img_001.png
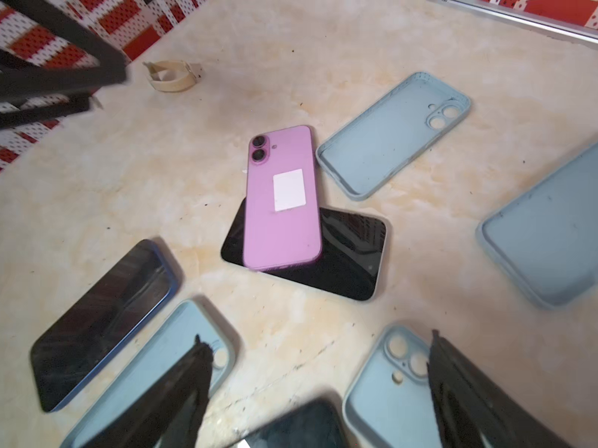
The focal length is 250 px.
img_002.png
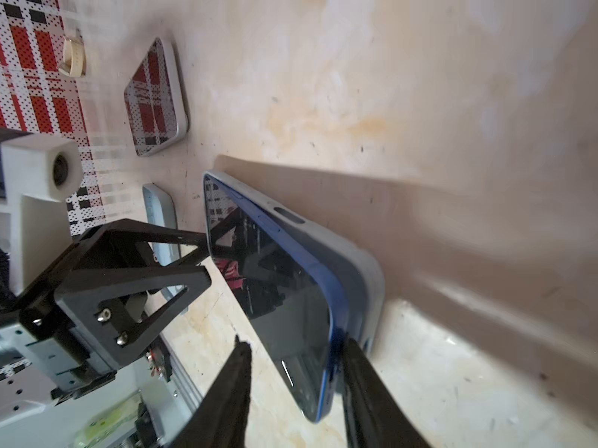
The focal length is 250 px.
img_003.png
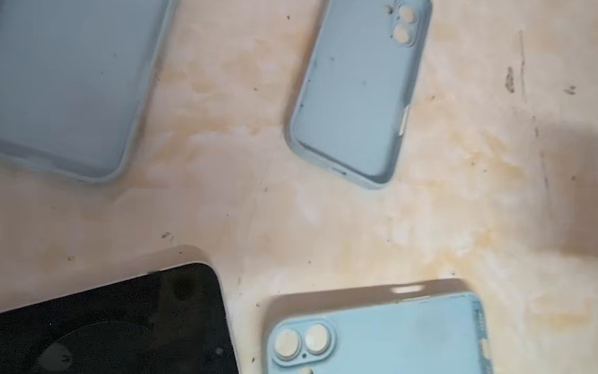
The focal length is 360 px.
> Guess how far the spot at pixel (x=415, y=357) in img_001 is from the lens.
17.9cm.
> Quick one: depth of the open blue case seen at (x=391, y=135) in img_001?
24.8cm.
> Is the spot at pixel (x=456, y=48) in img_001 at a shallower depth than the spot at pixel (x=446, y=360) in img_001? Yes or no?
No.
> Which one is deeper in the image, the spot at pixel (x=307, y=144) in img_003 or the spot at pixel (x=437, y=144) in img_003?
The spot at pixel (x=437, y=144) in img_003.
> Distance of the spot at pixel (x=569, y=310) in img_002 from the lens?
7.3cm.
